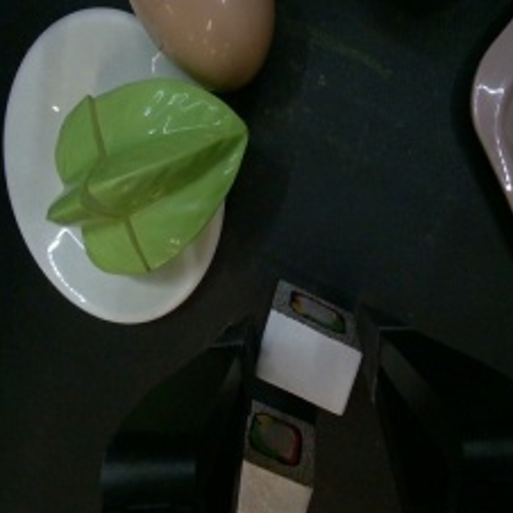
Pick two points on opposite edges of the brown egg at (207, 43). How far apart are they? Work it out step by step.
Real size ≈ 4.1 cm
Opposite edges: (155, 43), (271, 43)
Size in the image = 271 − 155 = 116 px
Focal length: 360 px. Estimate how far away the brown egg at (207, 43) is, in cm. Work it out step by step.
Depth = focal length × real size / size in the image = 360 × 4.1 / 116 = 12.7 cm
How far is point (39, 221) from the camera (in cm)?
15.9
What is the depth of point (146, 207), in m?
0.126
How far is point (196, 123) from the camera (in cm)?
12.2
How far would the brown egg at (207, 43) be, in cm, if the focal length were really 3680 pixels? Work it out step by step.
Depth = focal length × real size / size in the image = 3680 × 4.1 / 116 = 130.1 cm
